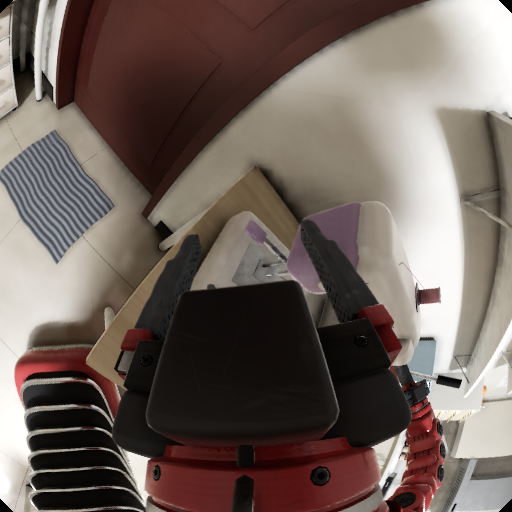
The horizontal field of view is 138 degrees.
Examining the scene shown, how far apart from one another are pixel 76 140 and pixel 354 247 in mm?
1315

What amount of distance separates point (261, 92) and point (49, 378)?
101.6cm

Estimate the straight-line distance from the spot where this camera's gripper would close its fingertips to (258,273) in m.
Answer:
0.17

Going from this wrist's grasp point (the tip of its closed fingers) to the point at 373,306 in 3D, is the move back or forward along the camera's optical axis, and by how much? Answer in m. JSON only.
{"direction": "back", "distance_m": 0.092}

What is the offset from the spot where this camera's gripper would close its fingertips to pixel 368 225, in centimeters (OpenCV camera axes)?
(11.7, -1.5, 2.2)

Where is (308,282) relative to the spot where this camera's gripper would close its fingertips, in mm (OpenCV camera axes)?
(65, 46, 70)

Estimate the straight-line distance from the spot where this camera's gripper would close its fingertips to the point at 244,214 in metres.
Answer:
0.18

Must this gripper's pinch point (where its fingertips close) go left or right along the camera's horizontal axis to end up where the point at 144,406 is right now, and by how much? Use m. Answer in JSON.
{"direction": "left", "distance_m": 0.026}

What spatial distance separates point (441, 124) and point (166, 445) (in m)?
0.46

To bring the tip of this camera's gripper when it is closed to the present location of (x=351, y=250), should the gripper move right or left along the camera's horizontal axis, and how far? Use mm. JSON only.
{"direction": "right", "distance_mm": 94}

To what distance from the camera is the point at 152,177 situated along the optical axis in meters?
0.88

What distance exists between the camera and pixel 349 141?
331 mm

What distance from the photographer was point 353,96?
264 mm

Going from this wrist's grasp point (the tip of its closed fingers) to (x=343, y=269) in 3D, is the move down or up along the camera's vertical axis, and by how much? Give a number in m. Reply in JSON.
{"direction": "down", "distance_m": 0.023}

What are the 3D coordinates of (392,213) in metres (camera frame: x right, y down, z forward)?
(0.296, -0.092, 0.389)

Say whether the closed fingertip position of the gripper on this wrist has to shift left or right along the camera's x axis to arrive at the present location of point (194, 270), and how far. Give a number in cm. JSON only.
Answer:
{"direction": "left", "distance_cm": 3.8}

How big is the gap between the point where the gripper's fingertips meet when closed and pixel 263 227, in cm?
19.1

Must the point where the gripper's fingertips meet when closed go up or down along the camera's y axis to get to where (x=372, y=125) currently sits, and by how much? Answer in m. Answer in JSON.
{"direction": "up", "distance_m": 0.214}

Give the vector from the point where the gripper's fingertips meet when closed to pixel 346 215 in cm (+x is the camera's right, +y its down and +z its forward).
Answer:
(10.3, -2.8, 4.6)

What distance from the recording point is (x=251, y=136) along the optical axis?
1.382ft
